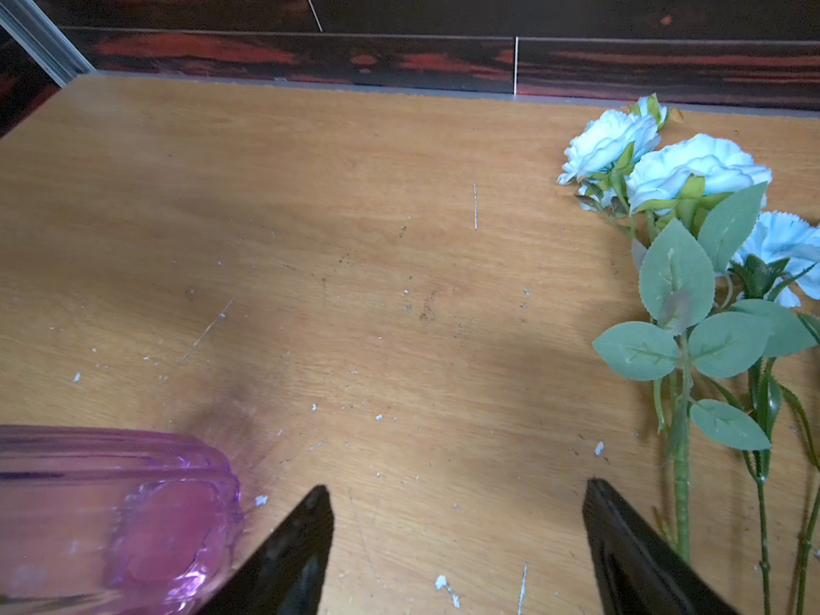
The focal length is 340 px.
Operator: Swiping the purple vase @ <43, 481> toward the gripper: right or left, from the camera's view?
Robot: Right
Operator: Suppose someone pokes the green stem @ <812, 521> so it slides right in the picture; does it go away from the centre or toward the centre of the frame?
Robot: Away from the centre
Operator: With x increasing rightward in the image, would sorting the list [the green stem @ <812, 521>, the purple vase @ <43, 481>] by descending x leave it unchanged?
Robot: Yes
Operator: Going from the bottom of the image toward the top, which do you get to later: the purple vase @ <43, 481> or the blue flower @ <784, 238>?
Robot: The blue flower
